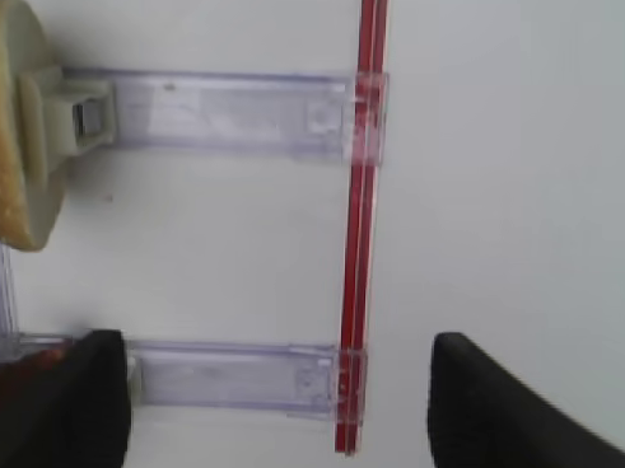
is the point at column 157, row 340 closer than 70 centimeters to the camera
Yes

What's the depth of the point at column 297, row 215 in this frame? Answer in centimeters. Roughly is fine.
About 27 centimeters from the camera.

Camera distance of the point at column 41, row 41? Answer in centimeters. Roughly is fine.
The camera is 22 centimeters from the point at column 41, row 41.

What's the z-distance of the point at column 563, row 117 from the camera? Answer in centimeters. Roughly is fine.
Approximately 26 centimeters.

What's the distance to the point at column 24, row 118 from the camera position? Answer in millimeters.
Roughly 189 millimeters.

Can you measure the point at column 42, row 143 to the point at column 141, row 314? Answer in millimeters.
It comes to 109 millimeters.

